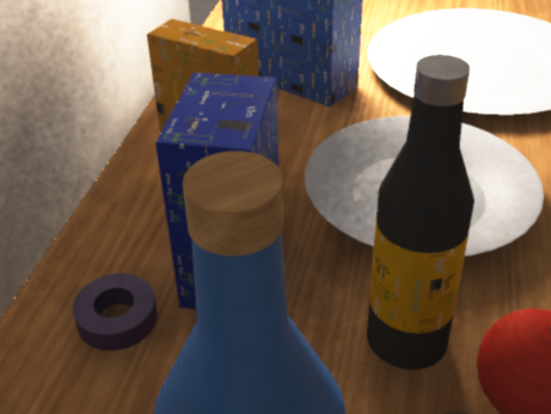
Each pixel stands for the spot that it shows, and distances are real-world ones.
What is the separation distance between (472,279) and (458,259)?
0.137 m

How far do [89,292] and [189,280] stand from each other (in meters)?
0.084

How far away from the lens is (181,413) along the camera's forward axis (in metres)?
0.261

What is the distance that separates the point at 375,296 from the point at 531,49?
524mm

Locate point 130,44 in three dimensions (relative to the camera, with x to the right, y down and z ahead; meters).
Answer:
(-0.202, -0.226, 0.979)

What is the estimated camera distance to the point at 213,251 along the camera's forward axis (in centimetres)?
21.4

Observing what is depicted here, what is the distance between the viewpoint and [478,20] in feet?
3.102

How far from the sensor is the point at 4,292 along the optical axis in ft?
2.442

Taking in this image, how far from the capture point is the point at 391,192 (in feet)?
1.484

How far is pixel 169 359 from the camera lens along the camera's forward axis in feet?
1.774

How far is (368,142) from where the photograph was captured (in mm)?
733

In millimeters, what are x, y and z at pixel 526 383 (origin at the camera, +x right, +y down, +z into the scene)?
(153, 107, 453)

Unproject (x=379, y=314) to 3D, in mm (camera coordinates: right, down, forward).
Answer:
(73, 75, 514)

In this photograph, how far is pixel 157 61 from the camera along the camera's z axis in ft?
2.012

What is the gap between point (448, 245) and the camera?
0.457m
